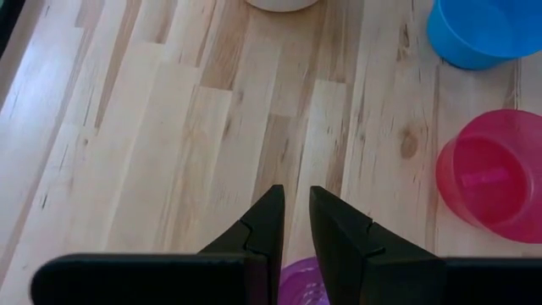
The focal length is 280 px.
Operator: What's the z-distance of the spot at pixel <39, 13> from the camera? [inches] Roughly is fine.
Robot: 13 inches
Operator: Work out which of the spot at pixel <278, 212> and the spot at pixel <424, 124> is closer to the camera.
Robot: The spot at pixel <278, 212>
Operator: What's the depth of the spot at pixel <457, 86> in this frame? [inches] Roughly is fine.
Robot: 12 inches
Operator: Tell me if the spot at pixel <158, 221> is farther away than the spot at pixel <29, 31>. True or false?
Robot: False
